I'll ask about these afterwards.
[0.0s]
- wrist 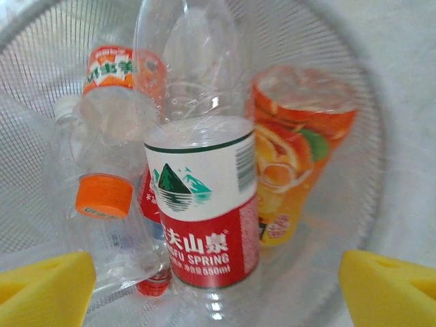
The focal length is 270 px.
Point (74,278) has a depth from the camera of 81 mm.
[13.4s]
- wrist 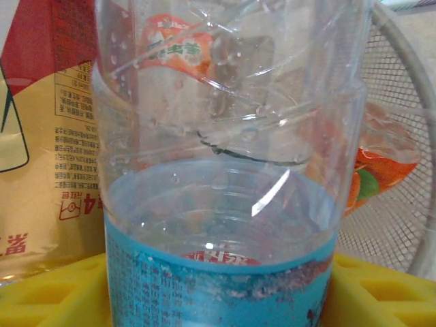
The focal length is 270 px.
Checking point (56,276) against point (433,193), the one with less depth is point (56,276).
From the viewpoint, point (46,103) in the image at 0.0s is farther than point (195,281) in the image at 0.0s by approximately 57 mm.
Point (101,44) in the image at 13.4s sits 80 mm from the camera.
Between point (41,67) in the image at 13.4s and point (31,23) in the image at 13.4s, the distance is 16 mm.
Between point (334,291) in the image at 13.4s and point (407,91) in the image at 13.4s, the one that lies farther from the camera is point (407,91) in the image at 13.4s.
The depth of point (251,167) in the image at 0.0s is 147 mm.
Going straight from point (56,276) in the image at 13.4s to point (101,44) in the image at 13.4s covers 68 mm.
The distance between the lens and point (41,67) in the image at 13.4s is 95 mm.
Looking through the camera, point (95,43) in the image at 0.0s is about 215 mm away.
